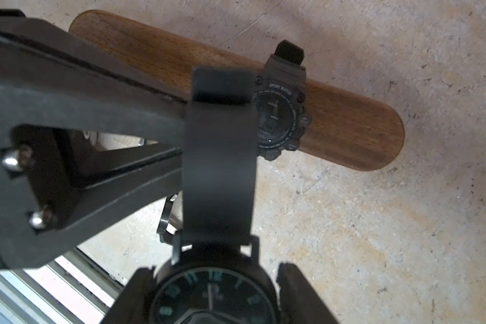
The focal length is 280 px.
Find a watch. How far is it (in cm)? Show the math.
Pixel: (283, 117)
Endpoints: (276, 48), (286, 150)
Apparent span = √((286 - 276)² + (150 - 48)²) = 102 px
Physical span ≈ 7.0 cm
Distance from the camera = focal length × physical span / apparent span = 280 × 7.0 / 102 = 19.2 cm
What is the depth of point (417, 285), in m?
0.273
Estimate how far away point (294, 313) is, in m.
0.077
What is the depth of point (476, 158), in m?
0.269
